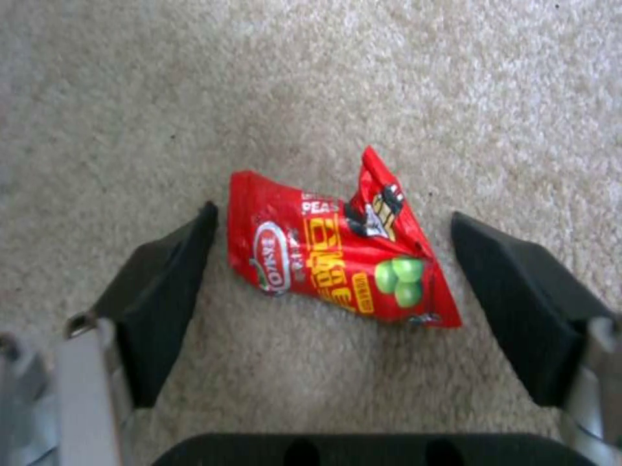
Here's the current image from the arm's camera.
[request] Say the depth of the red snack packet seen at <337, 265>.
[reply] 102 mm.
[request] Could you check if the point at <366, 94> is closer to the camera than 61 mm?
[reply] No.
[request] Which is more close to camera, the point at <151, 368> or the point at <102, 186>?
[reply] The point at <151, 368>.
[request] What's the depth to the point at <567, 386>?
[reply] 76 mm.
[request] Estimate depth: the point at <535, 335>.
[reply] 82 mm.
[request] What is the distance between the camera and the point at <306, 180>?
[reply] 131 mm.
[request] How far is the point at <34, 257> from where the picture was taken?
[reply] 116 mm.
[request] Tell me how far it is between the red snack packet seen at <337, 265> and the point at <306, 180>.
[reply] 39 mm.
